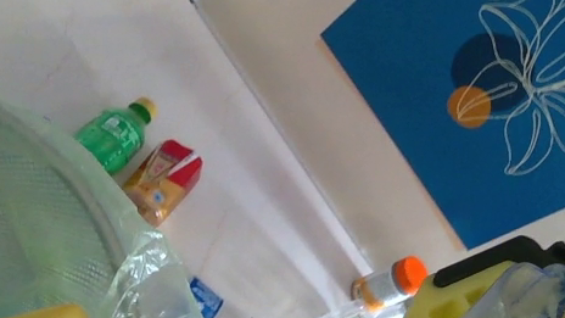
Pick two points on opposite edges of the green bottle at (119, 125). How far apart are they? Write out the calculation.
Actual size ≈ 5.5 cm
Edges: (105, 111), (141, 148)
Size in pixels = √((141 - 105)² + (148 - 111)²) = 52 px
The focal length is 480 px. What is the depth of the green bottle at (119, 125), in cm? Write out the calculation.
Depth = focal length · actual size / size in pixels = 480 · 5.5 / 52 = 50.8 cm
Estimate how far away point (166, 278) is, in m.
0.231
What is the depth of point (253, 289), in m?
0.606
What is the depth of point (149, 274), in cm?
22.4
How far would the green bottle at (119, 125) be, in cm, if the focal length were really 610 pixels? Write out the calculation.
Depth = focal length · actual size / size in pixels = 610 · 5.5 / 52 = 64.5 cm
